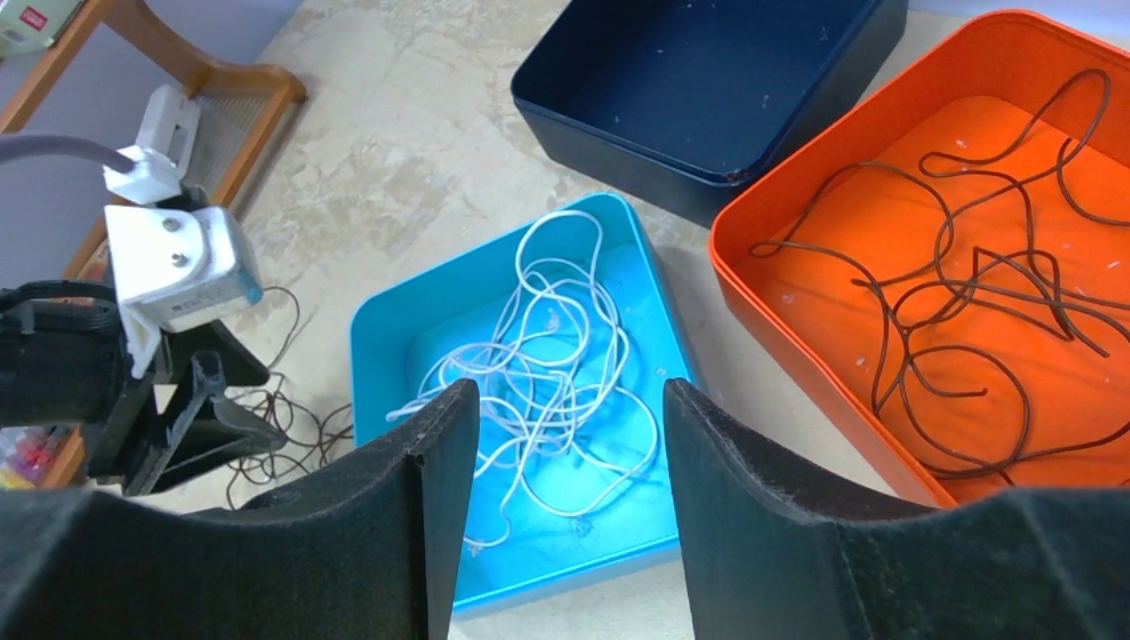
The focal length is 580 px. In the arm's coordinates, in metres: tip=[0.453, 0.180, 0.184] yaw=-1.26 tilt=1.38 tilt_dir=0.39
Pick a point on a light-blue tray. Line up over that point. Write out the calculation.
Light-blue tray: pixel (433, 314)
Where the gripper would land: (699, 501)
Error right in the picture ≈ -0.158 m
Error up in the picture ≈ 0.126 m
Picture right, in the arm's axes = (cos(yaw), sin(yaw)) = (cos(-1.26), sin(-1.26)) = (0.306, -0.952)
Picture up, in the arm's axes = (-sin(yaw), cos(yaw)) = (0.952, 0.306)
Move = error right × picture right + error up × picture up = -0.158 × (0.306, -0.952) + 0.126 × (0.952, 0.306) = (0.072, 0.189) m
Goal = tip + move = (0.453, 0.180) + (0.072, 0.189) = (0.525, 0.369) m
Distance to move = √(0.072² + 0.189²) = 0.202 m
Lined up before the move (within 0.02 m)? 0.202 ≥ 0.02, so no
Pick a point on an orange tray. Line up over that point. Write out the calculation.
Orange tray: pixel (954, 107)
Where the gripper would land: (699, 501)
Error right in the picture ≈ 0.163 m
Error up in the picture ≈ 0.199 m
Picture right, in the arm's axes = (cos(yaw), sin(yaw)) = (cos(-1.26), sin(-1.26)) = (0.306, -0.952)
Picture up, in the arm's axes = (-sin(yaw), cos(yaw)) = (0.952, 0.306)
Move = error right × picture right + error up × picture up = 0.163 × (0.306, -0.952) + 0.199 × (0.952, 0.306) = (0.239, -0.094) m
Goal = tip + move = (0.453, 0.180) + (0.239, -0.094) = (0.692, 0.086) m
Distance to move = √(0.239² + (-0.094)²) = 0.257 m
Lined up before the move (within 0.02 m)? 0.257 ≥ 0.02, so no
